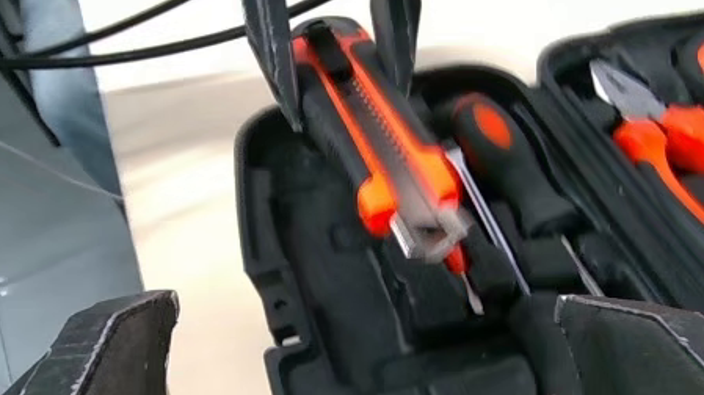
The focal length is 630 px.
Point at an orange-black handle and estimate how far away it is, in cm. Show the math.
Pixel: (499, 154)
Edges: (484, 182), (532, 150)
Apparent size = √((532 - 484)² + (182 - 150)²) = 58 px
Real size ≈ 2.5 cm
Depth = focal length · real size / apparent size = 630 · 2.5 / 58 = 27.2 cm
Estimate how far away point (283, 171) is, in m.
0.293
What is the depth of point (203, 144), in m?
0.331
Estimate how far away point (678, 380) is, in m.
0.071
